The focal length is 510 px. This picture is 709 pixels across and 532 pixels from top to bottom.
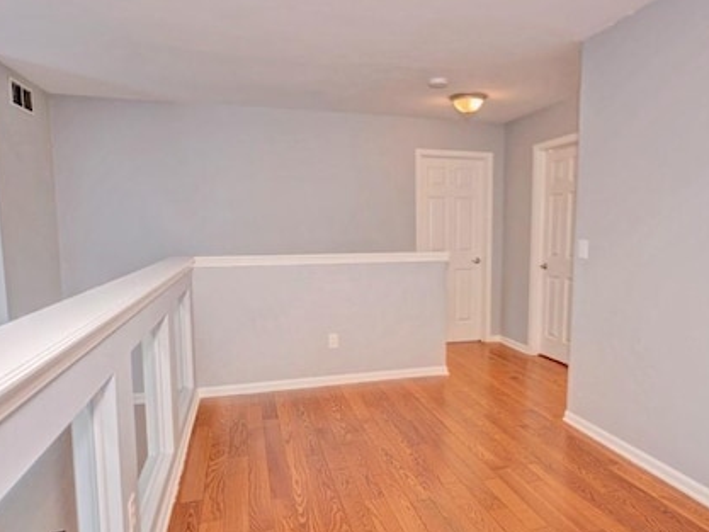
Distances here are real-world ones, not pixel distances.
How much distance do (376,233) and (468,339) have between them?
1542mm

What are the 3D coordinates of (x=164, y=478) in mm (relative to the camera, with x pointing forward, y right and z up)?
(2329, -821, -934)

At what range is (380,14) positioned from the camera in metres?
2.62

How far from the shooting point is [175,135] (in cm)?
465

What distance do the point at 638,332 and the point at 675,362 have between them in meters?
0.26

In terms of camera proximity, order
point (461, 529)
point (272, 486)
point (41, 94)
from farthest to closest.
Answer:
point (41, 94) → point (272, 486) → point (461, 529)

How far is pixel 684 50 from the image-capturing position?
2.16 metres

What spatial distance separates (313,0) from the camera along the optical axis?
2502 millimetres

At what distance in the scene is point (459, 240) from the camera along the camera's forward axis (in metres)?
5.31

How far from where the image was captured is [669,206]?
7.42ft

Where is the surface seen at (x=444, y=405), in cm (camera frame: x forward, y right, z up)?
(346, 63, -97)

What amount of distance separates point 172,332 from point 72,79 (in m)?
2.19

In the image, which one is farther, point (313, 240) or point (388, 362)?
point (313, 240)

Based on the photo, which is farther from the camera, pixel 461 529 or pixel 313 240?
pixel 313 240

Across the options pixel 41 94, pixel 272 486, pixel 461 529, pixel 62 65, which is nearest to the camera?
pixel 461 529

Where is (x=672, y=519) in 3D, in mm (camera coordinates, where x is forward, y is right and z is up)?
(1996, 1348, -1074)

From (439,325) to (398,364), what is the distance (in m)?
0.46

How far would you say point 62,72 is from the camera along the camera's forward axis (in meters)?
3.76

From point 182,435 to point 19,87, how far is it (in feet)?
8.98

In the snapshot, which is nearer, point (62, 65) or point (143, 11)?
point (143, 11)

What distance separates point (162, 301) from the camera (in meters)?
2.46

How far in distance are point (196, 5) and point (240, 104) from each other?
6.74ft

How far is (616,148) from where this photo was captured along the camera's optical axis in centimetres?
260
